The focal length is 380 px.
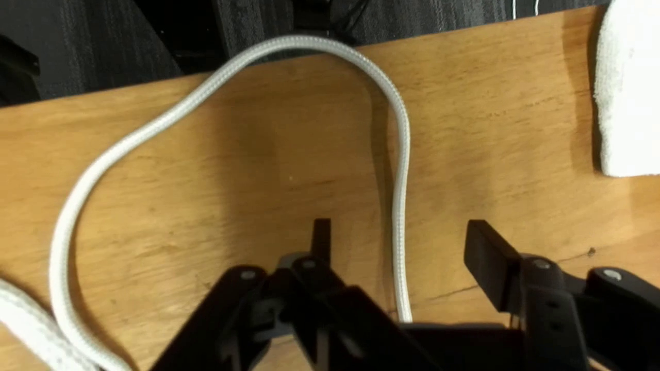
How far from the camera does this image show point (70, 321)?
6.89 inches

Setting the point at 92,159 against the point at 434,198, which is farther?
the point at 434,198

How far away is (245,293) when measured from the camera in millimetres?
106

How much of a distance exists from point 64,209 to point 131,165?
0.035 meters

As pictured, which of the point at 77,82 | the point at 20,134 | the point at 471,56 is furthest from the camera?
the point at 77,82

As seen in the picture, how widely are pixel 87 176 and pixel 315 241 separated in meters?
0.114

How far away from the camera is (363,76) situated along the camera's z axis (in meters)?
0.199

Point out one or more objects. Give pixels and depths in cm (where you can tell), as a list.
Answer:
- white rope (399, 206)
- white cloth (631, 88): 22.2 cm
- thicker white length (31, 319): 17.2 cm
- worktop (154, 221): 18.4 cm

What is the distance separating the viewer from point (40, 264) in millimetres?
176

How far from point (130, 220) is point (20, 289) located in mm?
57

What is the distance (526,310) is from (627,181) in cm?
19.7

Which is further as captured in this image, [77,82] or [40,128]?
[77,82]

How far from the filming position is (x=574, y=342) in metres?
0.081

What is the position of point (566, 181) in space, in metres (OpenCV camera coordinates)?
(0.139, -0.004, 0.224)

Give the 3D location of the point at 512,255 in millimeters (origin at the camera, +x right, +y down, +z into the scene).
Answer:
(63, 23, 131)

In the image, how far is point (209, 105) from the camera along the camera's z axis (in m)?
0.186

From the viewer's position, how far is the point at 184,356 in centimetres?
8.3

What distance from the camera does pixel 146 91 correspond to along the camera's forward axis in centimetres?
18.1
